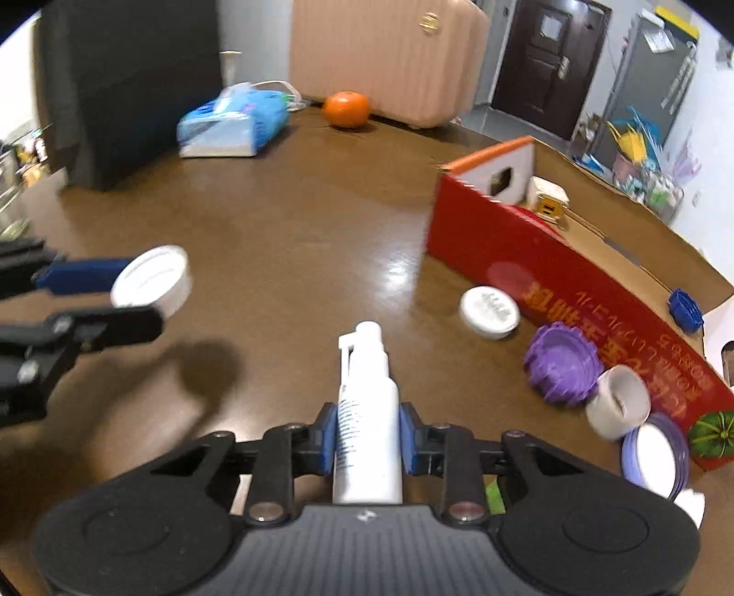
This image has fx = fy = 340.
Check whether point (426,240) lies at a greater depth than point (611,461).
Answer:
yes
Report the depth value at point (258,48).
Answer:
238 cm
Measure the straight-line distance from point (498,135) to point (462,412).
Answer:
355 cm
I'd like the distance from the camera to point (462,412).
Answer:
18 cm
depth from camera for point (178,391)
Answer:
17 cm
